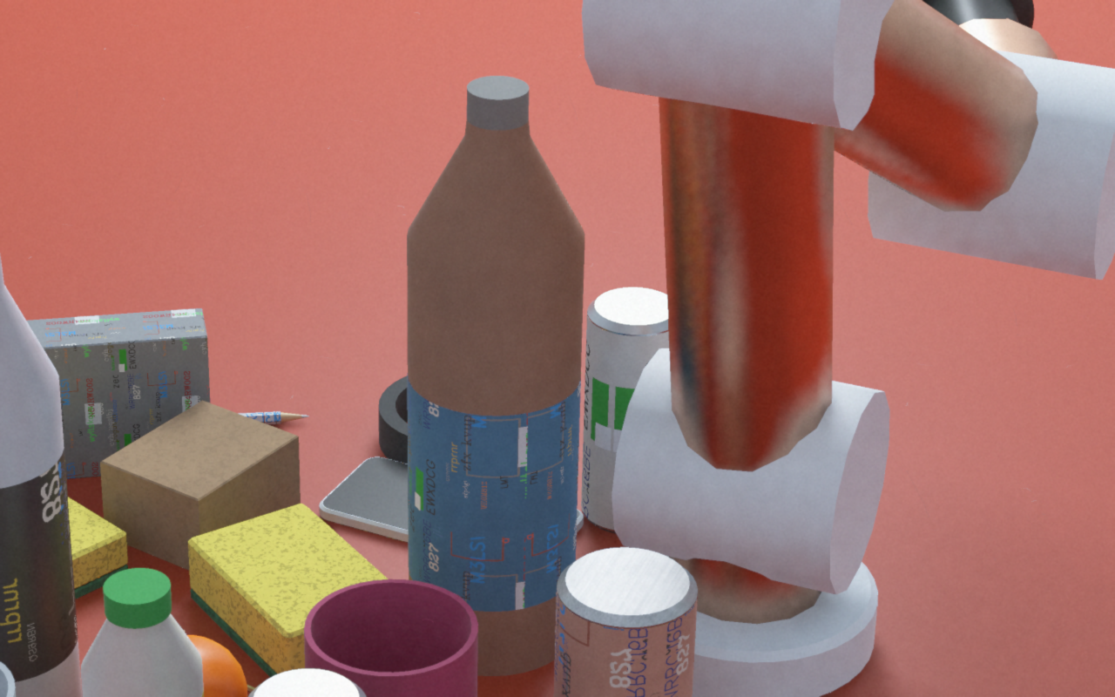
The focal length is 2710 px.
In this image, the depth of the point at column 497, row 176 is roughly 1.30 m.
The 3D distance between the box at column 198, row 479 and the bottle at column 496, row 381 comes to 0.23 m.
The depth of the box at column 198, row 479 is 1.48 m.
